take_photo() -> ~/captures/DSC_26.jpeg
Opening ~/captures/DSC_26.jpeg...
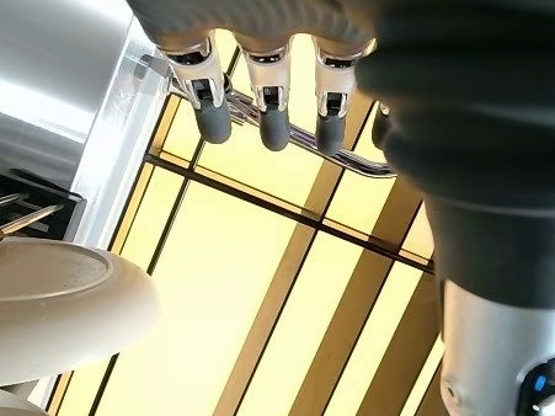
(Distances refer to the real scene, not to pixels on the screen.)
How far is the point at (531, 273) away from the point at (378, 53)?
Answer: 4.2 cm
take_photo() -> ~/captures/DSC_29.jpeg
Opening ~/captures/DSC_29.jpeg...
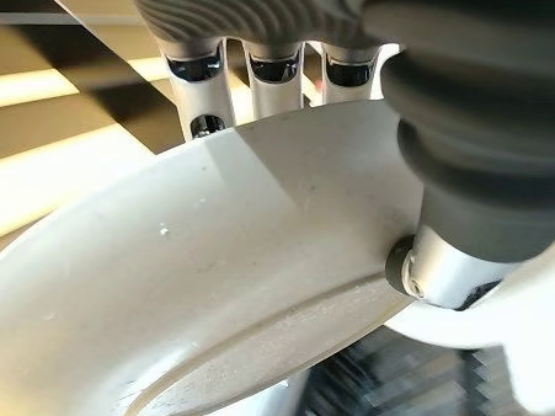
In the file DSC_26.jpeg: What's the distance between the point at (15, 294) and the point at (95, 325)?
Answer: 4.2 cm
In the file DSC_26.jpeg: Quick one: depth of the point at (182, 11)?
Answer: 8.6 cm
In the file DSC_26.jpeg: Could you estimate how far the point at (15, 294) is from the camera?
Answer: 21.6 cm
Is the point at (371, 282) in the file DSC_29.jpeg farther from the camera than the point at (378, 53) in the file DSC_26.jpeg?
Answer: yes
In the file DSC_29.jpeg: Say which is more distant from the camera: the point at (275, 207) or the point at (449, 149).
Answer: the point at (275, 207)
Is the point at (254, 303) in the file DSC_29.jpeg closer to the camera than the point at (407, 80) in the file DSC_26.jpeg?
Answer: no
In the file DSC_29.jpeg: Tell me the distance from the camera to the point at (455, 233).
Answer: 7.8 cm
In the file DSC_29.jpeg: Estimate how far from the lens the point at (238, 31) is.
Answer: 9.1 cm
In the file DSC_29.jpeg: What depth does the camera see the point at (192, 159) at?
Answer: 9.8 cm
